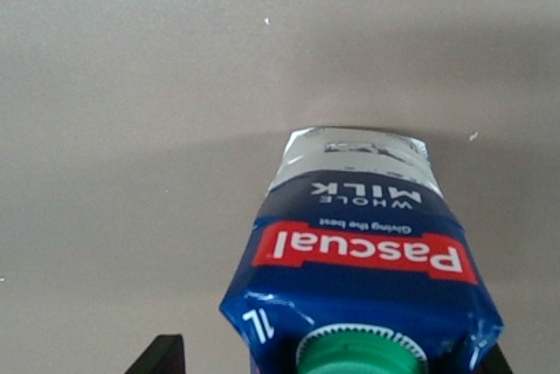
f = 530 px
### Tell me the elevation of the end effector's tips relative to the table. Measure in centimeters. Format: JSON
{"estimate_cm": 15.5}

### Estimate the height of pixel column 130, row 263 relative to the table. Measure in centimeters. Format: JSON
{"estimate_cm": 0.0}

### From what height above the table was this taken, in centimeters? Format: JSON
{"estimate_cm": 29.2}

